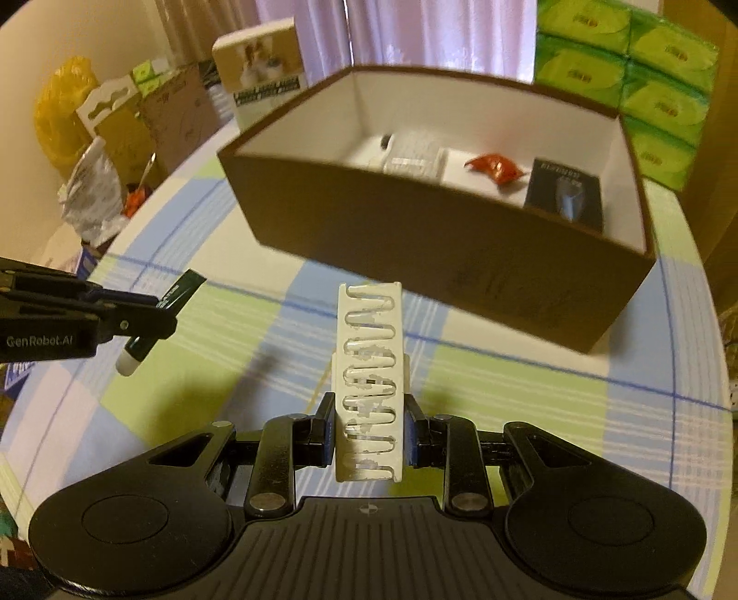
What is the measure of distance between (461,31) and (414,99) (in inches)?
39.13

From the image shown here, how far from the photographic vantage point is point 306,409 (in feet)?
0.825

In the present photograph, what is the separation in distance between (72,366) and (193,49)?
180.9 centimetres

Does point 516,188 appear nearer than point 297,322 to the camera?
No

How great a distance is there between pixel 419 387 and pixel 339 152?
325 millimetres

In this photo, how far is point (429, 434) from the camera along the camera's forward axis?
98 millimetres

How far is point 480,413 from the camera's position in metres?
0.232

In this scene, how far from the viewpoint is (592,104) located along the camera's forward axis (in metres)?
0.257

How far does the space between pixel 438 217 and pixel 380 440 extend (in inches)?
5.71

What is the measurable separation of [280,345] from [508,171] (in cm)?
29.9

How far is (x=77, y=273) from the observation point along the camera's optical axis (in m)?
0.494

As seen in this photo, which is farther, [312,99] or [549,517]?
[312,99]

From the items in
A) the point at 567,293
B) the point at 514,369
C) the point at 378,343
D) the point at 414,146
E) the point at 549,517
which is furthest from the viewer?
the point at 414,146

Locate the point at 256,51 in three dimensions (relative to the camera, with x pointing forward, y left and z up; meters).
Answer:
(0.382, 0.167, 0.402)

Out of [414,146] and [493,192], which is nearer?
[493,192]

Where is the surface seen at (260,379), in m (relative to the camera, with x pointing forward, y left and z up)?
(0.269, 0.087, -0.048)

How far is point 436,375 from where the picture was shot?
0.830 feet

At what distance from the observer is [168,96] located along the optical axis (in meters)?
0.858

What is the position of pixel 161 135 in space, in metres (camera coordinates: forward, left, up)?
(0.887, 0.693, 0.619)

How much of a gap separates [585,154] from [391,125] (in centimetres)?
25.5

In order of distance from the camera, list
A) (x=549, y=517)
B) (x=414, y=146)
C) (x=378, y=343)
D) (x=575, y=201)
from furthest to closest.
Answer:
(x=414, y=146)
(x=575, y=201)
(x=378, y=343)
(x=549, y=517)

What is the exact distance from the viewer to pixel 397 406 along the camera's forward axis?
12.1 cm

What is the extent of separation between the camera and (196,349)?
0.292 meters
